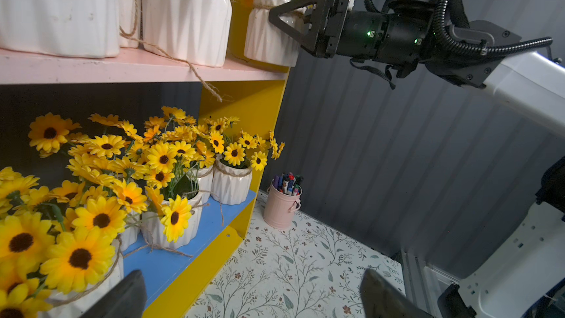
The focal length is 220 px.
Question: State the lateral offset of the blue board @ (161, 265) with respect to the gripper tips. Answer in metres.
Answer: left 0.13 meters

Question: Along the approach vector, what's the offset from the TCP to the blue board (metres)?
Answer: approximately 0.15 meters

